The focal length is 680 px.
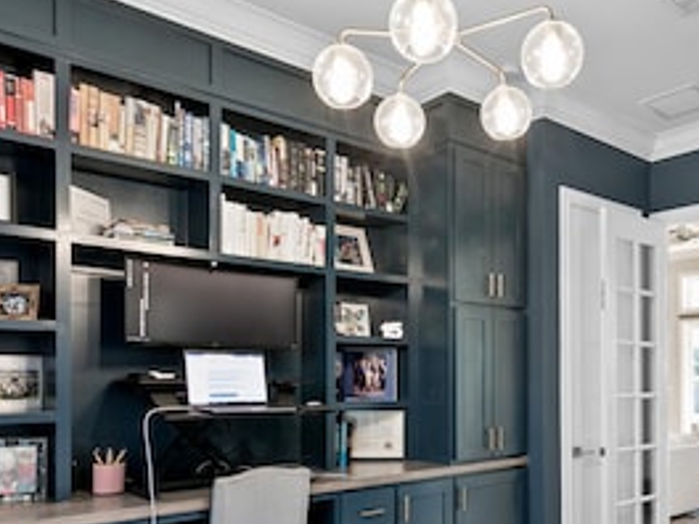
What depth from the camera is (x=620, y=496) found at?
3.80m

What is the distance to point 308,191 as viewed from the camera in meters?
3.44

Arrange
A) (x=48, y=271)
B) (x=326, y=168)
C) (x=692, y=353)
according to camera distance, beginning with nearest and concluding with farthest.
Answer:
(x=48, y=271) < (x=326, y=168) < (x=692, y=353)

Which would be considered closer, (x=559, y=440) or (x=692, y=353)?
(x=559, y=440)

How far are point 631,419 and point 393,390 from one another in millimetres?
1558

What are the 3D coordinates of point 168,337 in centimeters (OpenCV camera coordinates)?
(-72, 34, 292)

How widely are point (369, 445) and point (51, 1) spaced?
2365 millimetres

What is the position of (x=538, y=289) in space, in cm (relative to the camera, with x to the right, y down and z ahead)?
(110, 17, 379)

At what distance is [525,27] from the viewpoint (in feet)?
10.7

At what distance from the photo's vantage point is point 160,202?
3.31 meters

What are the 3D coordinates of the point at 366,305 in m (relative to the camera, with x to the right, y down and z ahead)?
(0.12, 0.27, 3.86)

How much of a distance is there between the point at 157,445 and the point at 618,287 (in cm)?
275

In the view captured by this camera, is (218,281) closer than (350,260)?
Yes

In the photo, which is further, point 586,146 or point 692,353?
point 692,353

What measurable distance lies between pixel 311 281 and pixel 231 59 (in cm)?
105

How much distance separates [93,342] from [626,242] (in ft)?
10.0

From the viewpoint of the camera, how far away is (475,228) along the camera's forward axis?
370 centimetres

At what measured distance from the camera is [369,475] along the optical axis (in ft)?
10.2

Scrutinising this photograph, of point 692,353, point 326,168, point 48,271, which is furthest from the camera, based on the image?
point 692,353

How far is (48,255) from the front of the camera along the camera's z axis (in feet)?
9.29

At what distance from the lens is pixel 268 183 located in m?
3.30

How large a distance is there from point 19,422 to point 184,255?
0.90m

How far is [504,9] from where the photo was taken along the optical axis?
3159 mm
